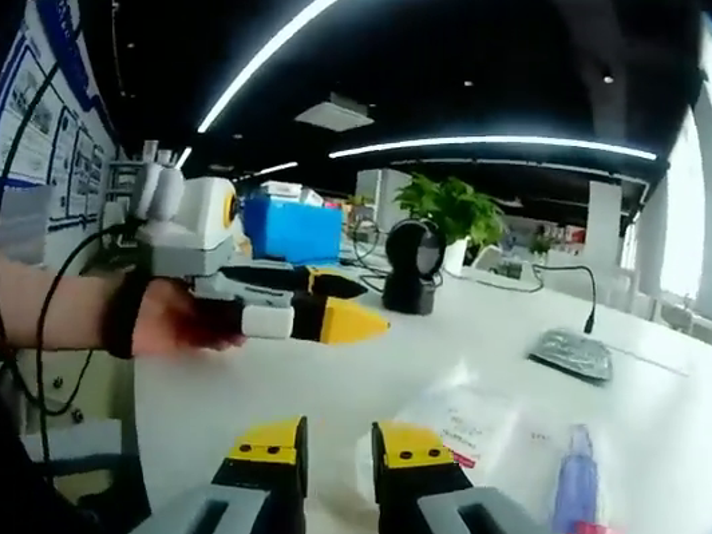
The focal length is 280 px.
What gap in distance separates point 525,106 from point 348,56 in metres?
2.176

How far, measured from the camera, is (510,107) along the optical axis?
2.787 metres

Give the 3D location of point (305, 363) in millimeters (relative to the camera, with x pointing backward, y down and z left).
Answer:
(-231, 82, 43)

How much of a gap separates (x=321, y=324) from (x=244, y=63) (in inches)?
142.83

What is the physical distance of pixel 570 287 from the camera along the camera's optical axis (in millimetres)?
912

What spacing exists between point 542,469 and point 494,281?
79.5cm

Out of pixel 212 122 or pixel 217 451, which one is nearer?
pixel 217 451

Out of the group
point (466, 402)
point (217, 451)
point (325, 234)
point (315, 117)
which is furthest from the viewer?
point (315, 117)

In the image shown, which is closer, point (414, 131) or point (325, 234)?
point (325, 234)

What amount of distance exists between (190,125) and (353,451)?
593.8cm

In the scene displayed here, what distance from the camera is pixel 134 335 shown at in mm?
163

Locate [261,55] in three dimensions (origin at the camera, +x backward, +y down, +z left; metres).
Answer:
(-2.212, -2.209, 0.956)

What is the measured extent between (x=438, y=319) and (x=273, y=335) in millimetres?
287

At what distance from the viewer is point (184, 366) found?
18.8 centimetres

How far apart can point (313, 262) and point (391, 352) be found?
467 mm

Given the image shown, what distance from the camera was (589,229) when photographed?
3.750m

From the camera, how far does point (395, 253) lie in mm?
408

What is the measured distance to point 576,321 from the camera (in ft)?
1.526

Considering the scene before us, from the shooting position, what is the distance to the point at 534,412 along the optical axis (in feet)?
0.552

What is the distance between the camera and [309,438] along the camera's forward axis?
0.464 ft

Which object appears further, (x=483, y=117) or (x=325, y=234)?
(x=483, y=117)

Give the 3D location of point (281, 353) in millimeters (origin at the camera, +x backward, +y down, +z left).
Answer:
(-242, 78, 67)

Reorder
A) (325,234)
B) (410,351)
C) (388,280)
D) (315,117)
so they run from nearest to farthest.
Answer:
(410,351) < (388,280) < (325,234) < (315,117)
